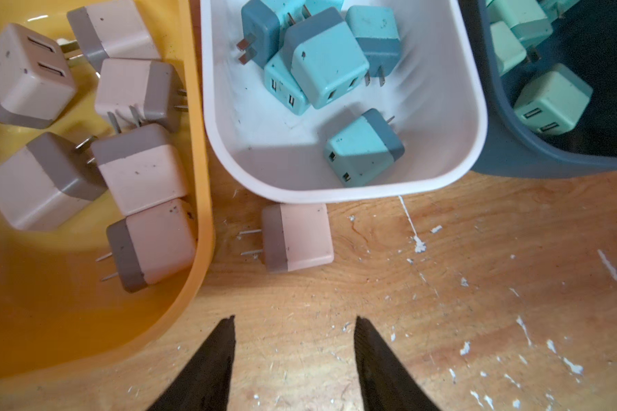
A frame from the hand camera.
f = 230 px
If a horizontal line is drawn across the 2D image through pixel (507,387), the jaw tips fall above it.
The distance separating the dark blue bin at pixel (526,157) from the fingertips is 178 millimeters.
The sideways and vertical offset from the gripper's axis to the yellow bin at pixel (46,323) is 155 millimeters to the left and 44 millimeters down.
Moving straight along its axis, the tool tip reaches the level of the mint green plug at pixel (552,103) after 139 millimeters.
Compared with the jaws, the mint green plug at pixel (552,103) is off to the right.
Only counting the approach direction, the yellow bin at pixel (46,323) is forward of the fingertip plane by 35 millimeters.
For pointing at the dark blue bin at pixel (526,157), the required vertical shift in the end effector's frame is up.
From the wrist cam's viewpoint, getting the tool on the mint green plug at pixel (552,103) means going up.
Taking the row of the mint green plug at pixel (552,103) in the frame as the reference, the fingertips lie below it.
